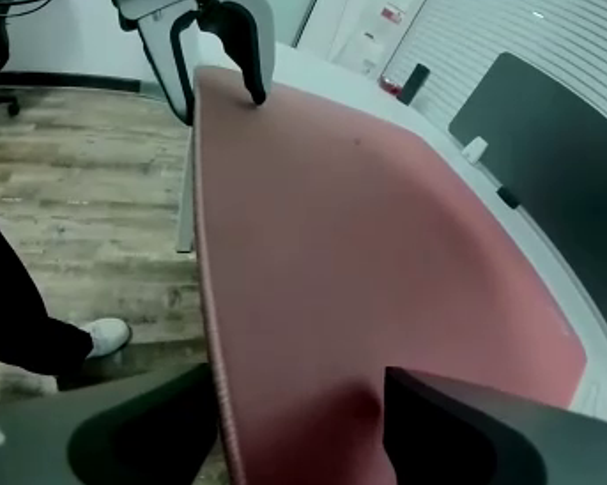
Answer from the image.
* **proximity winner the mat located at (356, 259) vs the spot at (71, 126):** mat located at (356, 259)
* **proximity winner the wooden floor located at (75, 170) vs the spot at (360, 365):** spot at (360, 365)
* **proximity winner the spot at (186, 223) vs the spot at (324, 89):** spot at (324, 89)
